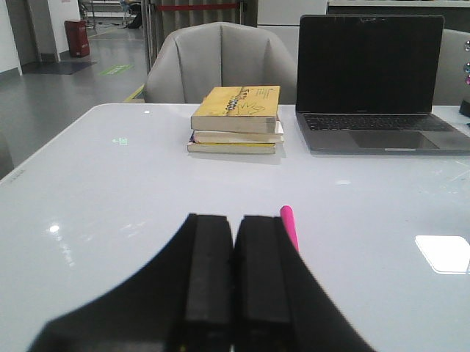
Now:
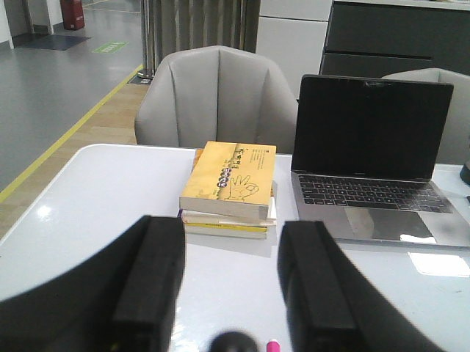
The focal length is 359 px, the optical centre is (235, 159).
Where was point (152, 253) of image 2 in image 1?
on the gripper
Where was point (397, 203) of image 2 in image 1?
[399, 127]
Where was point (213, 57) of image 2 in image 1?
[215, 31]
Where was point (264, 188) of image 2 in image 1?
[270, 107]
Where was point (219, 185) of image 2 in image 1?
[227, 108]
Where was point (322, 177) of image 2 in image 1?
[326, 114]
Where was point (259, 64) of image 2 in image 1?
[260, 35]
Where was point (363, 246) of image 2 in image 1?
[369, 155]
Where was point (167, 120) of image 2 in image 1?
[174, 91]
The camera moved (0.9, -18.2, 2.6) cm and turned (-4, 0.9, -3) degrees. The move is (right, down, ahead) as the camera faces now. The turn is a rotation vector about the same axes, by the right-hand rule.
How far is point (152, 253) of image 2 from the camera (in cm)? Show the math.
Same point in image 1: it moves with the camera, so can't triangulate
Depth ≈ 9.6 cm
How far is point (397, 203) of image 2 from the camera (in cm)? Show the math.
Same point in image 1: (399, 127)
Lens distortion: small
Corrected for the turn = (399, 127) rotated by (4, -0.9, 3) degrees = (396, 110)
Parallax in y = 110 - 203 = -93 px
Pixels from centre = 110 - 159 = -49 px
Depth = (focal length × move down - pixels from centre × move ahead) / parallax = (359 × (-18.2) - (-49) × 2.6) / (-93) = (-6533.8 - (-127.4)) / (-93) = -6406.4 / (-93) = 68.9 cm
